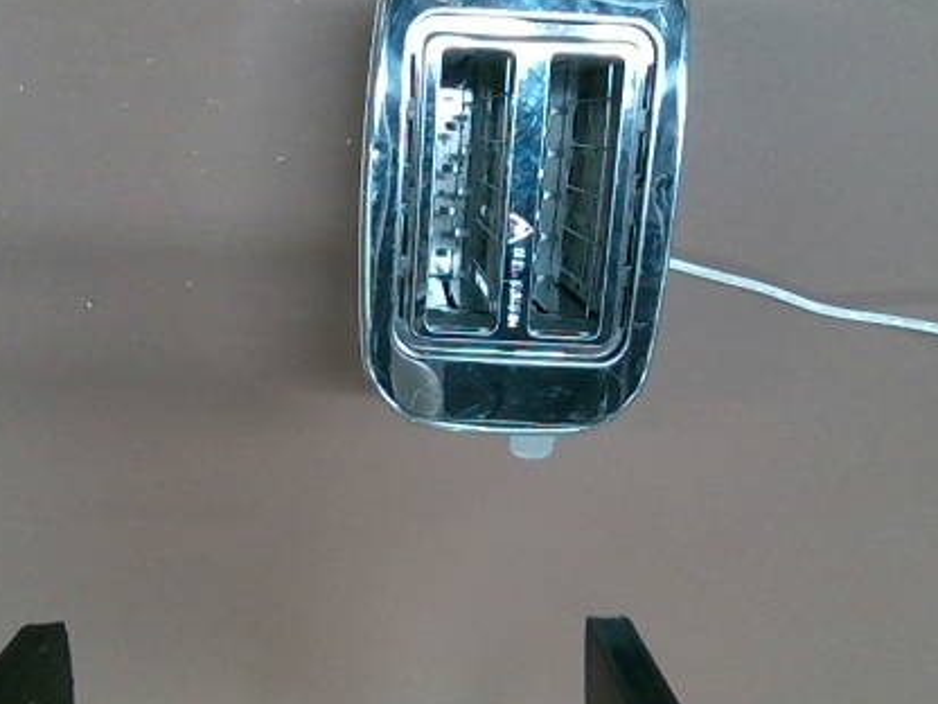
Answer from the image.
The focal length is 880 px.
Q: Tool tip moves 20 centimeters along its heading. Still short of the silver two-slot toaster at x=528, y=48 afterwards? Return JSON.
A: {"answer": true}
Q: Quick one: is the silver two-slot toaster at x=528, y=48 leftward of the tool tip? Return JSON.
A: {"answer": false}
